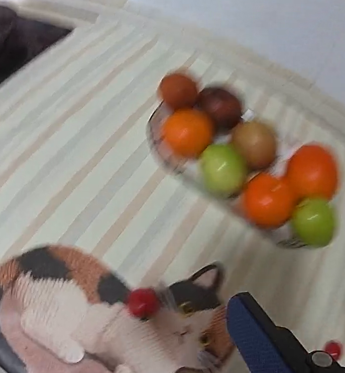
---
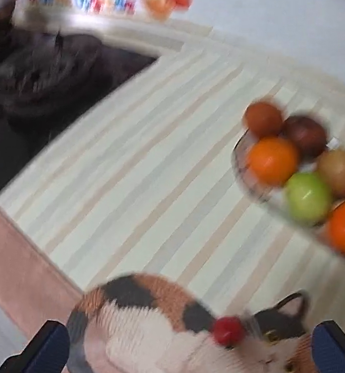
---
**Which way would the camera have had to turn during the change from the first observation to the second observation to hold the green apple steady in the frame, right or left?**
right

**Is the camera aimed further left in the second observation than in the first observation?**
yes

